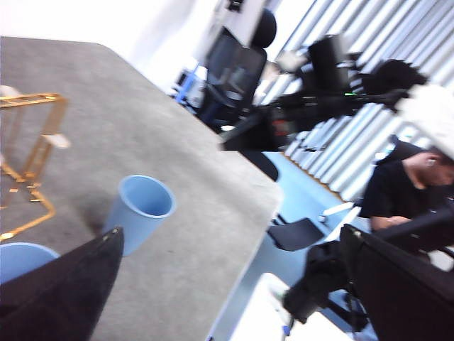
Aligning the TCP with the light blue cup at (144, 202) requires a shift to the left.
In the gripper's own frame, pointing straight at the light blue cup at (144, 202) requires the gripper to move down.
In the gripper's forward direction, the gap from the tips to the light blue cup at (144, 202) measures 35.1 centimeters.
